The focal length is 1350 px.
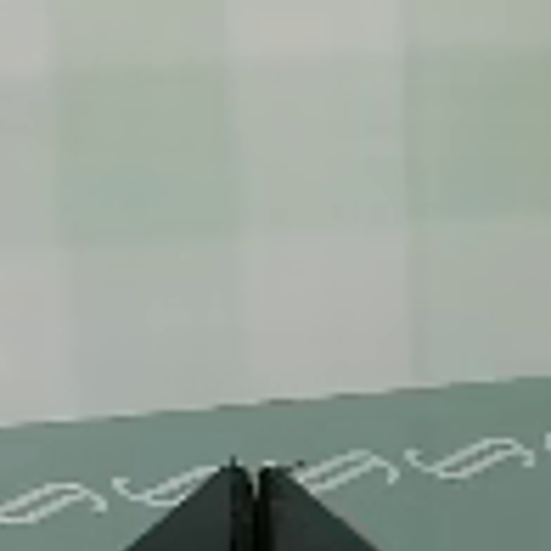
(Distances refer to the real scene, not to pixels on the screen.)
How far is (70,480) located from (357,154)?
9.9cm

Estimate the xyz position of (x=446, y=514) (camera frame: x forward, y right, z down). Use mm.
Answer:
(325, 41, 58)

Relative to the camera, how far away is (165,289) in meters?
0.306

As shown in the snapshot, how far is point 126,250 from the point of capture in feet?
0.994

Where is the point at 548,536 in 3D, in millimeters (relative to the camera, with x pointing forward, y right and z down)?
(330, 67, 64)

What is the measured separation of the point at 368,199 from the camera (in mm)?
311

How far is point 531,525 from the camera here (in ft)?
1.079

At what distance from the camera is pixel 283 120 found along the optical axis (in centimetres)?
30.5

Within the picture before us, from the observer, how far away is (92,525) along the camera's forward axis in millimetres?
310

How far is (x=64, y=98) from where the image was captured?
0.296m

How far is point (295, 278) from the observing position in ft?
1.019

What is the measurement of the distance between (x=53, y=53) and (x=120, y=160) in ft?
0.089

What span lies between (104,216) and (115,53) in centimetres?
3.6

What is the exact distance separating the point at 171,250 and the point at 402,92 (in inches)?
2.50

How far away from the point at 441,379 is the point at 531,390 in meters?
0.023

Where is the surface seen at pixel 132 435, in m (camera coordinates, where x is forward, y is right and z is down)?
(0.309, -0.033, 0.037)

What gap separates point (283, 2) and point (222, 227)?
0.052 metres

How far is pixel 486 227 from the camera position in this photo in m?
0.316
